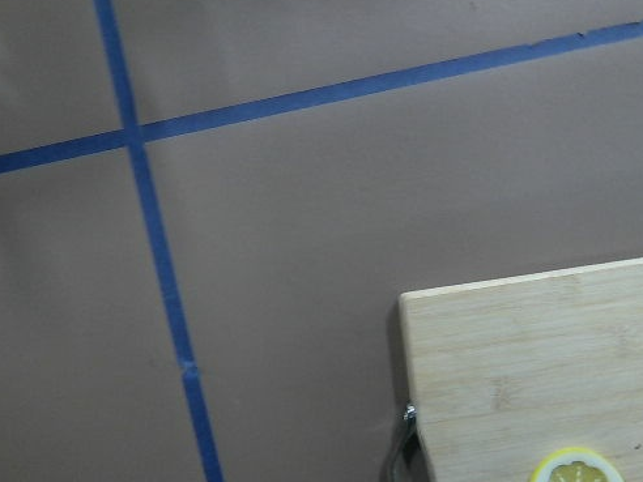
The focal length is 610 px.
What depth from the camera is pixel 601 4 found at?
36.3 centimetres

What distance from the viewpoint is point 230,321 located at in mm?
355

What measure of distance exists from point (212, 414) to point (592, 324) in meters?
0.228

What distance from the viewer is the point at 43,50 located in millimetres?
355

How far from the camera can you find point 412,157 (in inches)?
14.14

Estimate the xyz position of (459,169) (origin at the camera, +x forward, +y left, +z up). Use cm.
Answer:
(36.0, -8.2, 4.3)

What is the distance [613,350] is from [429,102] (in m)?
0.181

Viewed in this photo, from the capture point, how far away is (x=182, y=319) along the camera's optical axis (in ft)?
1.164

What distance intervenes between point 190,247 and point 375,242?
4.25 inches

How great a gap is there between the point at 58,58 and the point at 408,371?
10.58 inches

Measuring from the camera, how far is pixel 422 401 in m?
0.342

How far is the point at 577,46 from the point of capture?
0.363 metres

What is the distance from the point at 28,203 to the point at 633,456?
38.0cm

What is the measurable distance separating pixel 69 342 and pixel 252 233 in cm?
12.2

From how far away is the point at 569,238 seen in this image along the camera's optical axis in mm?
361

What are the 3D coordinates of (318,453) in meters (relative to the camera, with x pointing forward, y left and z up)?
(0.355, 0.002, -0.126)

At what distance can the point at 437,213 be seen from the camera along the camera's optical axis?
0.359 m

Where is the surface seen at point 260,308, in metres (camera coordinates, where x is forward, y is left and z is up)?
(0.356, 0.035, -0.040)
